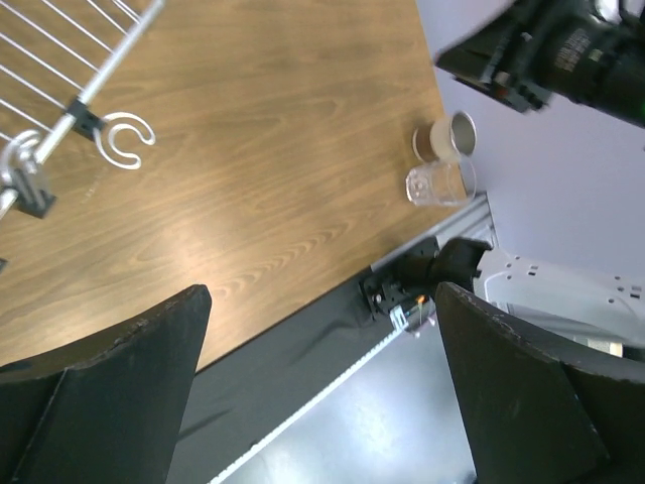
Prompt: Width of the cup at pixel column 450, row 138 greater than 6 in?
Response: No

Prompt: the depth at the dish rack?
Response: 10.5 in

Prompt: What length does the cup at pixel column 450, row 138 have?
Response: 4.2 in

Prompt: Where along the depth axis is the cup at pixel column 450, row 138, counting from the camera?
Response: 25.6 in

